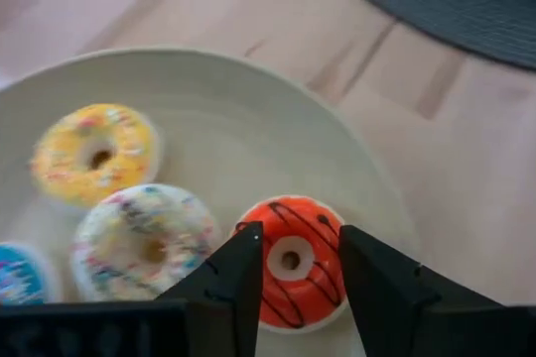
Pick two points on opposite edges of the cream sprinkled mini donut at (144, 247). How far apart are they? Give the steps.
Real span ≈ 4.7 cm
Edge pixels: (78, 285), (198, 200)
Span in the image = √((198 - 78)² + (285 - 200)²) = 147 px
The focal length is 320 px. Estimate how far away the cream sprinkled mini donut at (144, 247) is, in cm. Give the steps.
Distance from the camera = focal length × real span / span in the image = 320 × 4.7 / 147 = 10.2 cm
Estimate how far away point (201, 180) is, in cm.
14.0
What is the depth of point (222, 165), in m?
0.143
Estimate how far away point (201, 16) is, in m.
0.179
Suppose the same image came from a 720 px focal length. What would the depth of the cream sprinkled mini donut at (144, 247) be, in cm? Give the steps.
Distance from the camera = focal length × real span / span in the image = 720 × 4.7 / 147 = 23.0 cm
